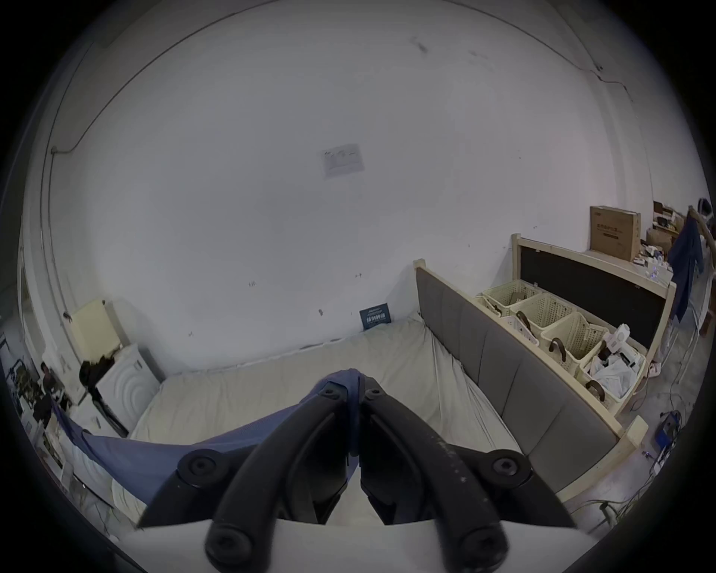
Given the spot at pixel [270, 291] and the spot at pixel [246, 203], return the one farther from the camera.
Answer: The spot at pixel [270, 291].
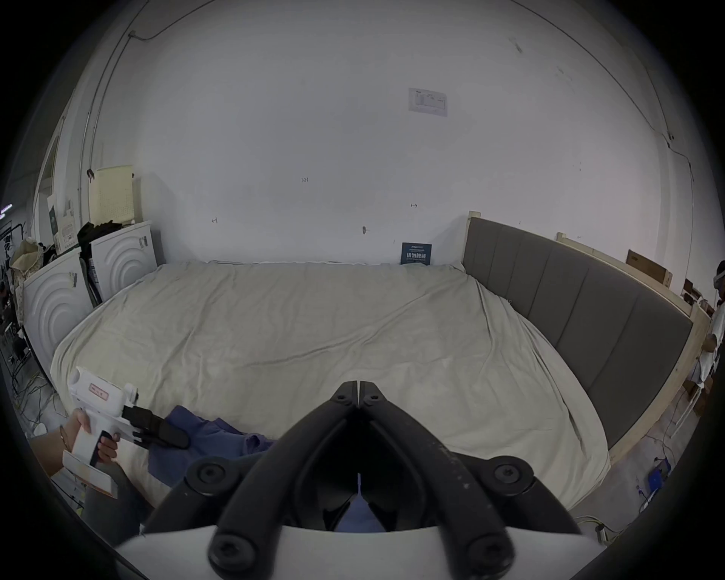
Given the spot at pixel [384, 444] and the spot at pixel [233, 423], return the one farther from the camera.
Answer: The spot at pixel [233, 423].
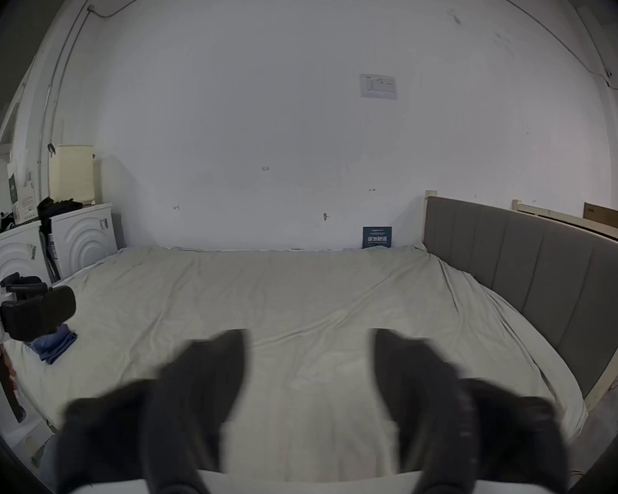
Given the spot at pixel [233, 77] and the spot at pixel [292, 418], return the one farther from the camera.
Answer: The spot at pixel [233, 77].
